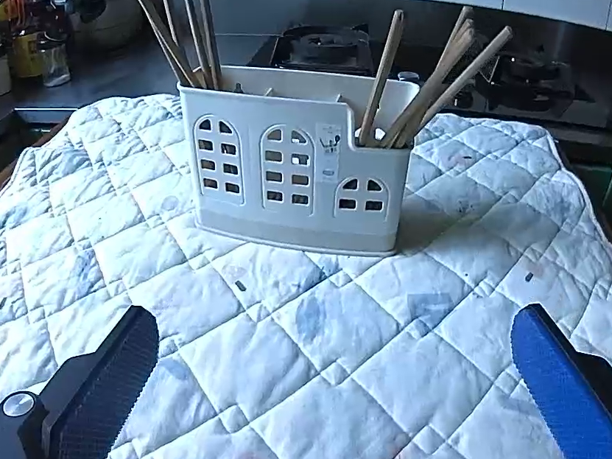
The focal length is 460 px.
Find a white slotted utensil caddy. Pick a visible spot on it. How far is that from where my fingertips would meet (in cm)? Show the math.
Where the fingertips would meet: at (334, 310), depth ≈ 12.9 cm
White slotted utensil caddy: at (281, 170), depth ≈ 36.9 cm
Ahead = object depth - fingertip depth = 36.9 - 12.9 = 24.0 cm
Right of the fingertips ≈ -4.1 cm
Down from the fingertips ≈ -4.8 cm
Total distance = √(ahead² + right² + down²) = √(24.0² + (-4.1)² + (-4.8)²) = 24.8 cm
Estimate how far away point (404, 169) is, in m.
0.363
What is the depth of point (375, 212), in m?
0.384
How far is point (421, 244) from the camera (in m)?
0.421
